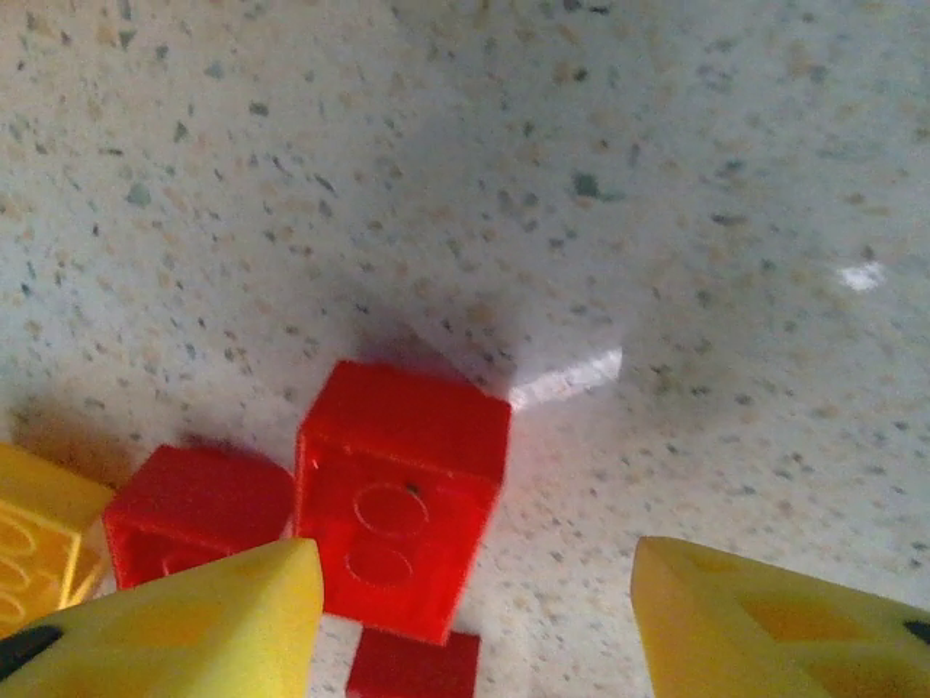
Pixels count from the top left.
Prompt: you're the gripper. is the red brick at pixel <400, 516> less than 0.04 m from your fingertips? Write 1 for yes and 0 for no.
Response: 1

